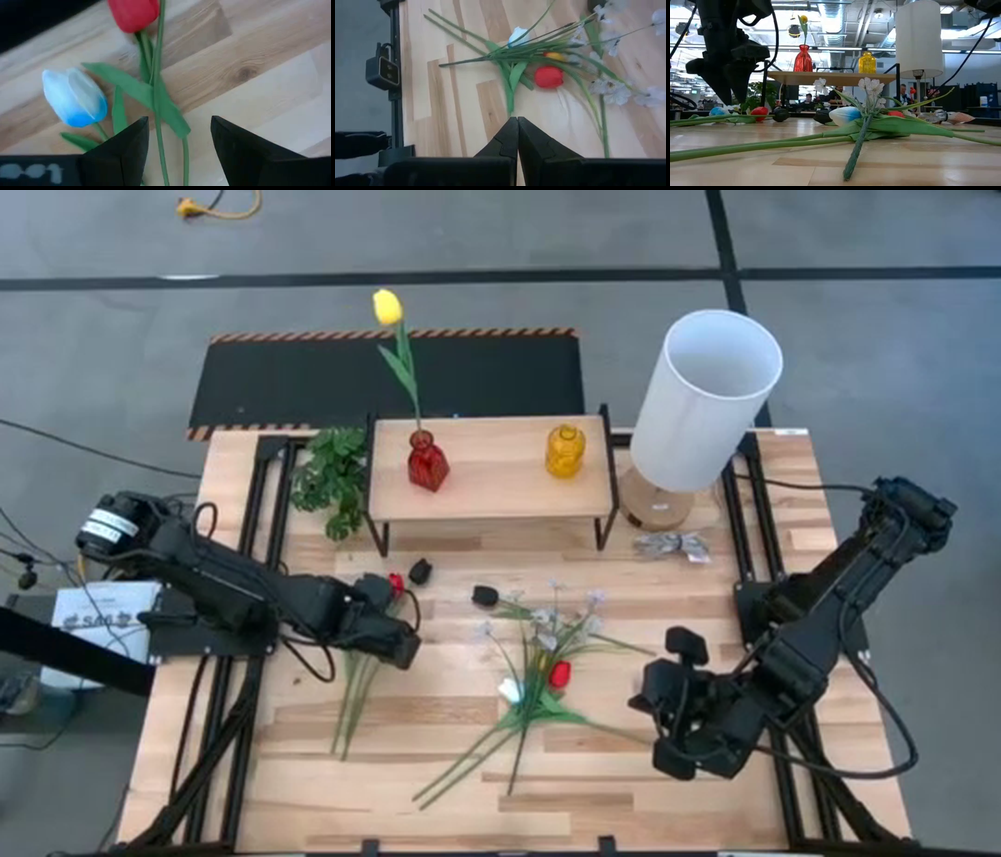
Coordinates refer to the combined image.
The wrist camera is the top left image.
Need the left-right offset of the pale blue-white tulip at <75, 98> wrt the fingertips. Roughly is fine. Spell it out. Left three inches
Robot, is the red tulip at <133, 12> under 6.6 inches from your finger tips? Yes
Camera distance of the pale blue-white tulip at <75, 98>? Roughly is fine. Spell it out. Five inches
